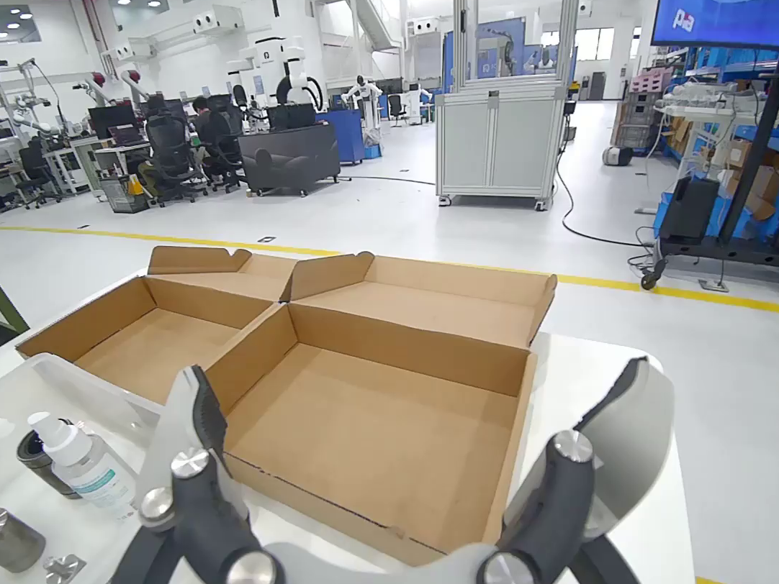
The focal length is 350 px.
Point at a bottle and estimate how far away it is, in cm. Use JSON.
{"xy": [86, 464], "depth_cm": 26.1}
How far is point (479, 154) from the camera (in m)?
2.434
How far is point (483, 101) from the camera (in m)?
2.219
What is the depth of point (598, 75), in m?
4.795
